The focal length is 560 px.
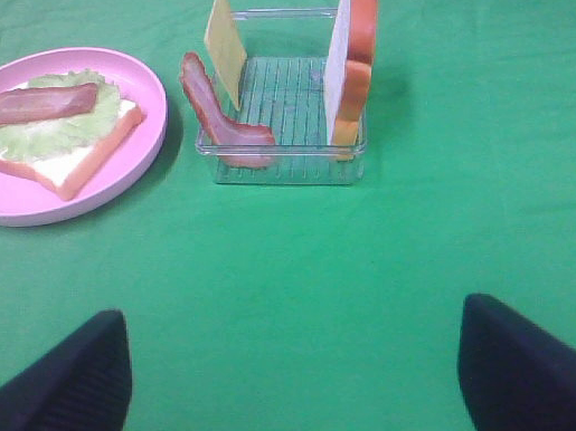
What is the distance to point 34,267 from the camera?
1.394 feet

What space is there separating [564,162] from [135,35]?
1.457 feet

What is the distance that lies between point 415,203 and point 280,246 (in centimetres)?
11.2

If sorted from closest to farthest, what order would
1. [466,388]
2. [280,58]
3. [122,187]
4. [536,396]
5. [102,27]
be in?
[536,396] → [466,388] → [122,187] → [280,58] → [102,27]

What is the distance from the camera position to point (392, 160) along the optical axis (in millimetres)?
471

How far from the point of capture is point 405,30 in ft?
1.913

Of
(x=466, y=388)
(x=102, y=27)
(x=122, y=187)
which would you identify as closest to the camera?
(x=466, y=388)

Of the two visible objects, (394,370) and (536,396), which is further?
(394,370)

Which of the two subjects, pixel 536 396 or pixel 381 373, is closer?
pixel 536 396

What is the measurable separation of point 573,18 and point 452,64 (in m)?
0.149

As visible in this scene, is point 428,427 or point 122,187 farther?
point 122,187

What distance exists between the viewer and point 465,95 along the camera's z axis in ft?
1.692

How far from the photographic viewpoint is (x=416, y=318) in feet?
1.248

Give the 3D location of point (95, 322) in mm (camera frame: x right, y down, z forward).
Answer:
(-37, 21, 110)

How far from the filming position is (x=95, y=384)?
101 mm

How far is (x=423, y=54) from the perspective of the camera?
55.8 cm

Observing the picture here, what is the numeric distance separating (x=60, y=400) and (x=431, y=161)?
417 mm

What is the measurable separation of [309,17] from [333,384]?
38.4cm

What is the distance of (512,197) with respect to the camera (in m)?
0.440

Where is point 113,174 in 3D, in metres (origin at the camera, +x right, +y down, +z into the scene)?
(-0.148, -0.035, 0.474)

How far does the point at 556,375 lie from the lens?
3.36 inches

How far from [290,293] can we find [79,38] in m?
0.397

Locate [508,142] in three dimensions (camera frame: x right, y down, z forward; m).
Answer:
(0.187, -0.062, 0.476)
